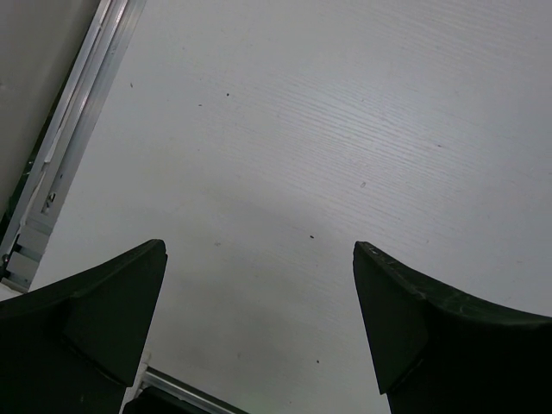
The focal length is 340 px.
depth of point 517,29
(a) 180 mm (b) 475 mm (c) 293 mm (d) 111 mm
(c) 293 mm
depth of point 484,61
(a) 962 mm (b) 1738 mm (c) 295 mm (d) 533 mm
(c) 295 mm
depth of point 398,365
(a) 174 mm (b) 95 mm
(b) 95 mm
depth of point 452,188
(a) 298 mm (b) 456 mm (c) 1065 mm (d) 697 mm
(a) 298 mm
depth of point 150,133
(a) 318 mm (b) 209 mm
(a) 318 mm
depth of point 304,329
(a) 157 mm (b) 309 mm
(b) 309 mm
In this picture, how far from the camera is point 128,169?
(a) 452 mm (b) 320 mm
(b) 320 mm
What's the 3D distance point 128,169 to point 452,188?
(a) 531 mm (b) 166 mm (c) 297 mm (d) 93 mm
(c) 297 mm
